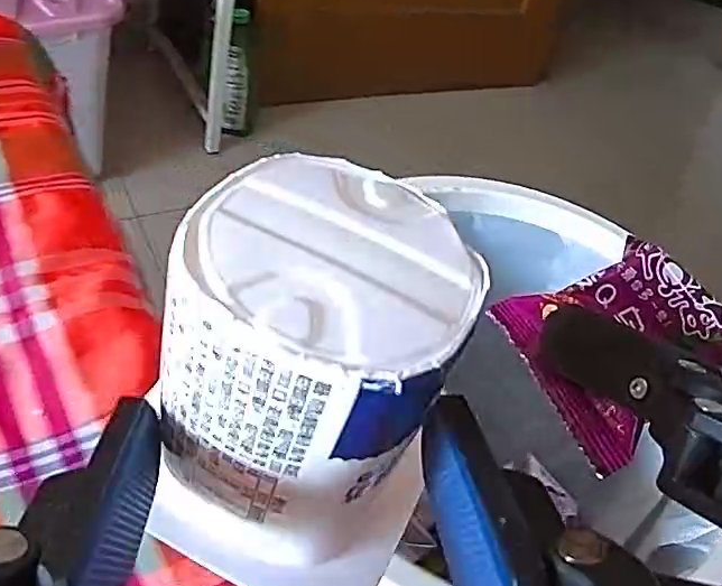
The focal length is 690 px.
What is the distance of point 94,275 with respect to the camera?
260 mm

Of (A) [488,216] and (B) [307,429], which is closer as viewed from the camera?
(B) [307,429]

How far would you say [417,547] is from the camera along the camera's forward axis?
257 mm

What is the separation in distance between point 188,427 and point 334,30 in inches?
49.98

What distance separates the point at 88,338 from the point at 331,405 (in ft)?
0.572

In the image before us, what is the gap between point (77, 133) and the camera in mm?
954

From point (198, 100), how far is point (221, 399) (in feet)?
3.887

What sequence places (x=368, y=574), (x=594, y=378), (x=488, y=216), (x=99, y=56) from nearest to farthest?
(x=368, y=574)
(x=594, y=378)
(x=488, y=216)
(x=99, y=56)

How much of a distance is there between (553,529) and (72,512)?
0.062 meters

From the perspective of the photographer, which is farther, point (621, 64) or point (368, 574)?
point (621, 64)

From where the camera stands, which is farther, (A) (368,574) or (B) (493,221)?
(B) (493,221)

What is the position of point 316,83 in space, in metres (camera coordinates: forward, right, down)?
(1.330, -0.084, -0.416)

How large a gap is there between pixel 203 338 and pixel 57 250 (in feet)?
0.665

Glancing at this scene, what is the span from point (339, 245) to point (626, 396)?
0.298 ft

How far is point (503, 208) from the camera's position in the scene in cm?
36.4

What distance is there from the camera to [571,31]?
2.053 meters

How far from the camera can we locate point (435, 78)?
147.5 cm

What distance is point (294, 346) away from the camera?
8.8 centimetres

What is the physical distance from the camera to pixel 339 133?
1.310 meters

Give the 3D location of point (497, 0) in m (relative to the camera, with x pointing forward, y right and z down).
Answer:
(1.401, 0.311, -0.632)

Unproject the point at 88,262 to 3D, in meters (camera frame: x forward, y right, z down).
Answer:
(0.267, -0.111, -0.011)

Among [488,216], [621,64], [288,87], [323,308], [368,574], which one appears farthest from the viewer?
[621,64]

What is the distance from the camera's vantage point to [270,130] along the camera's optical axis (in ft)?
4.159
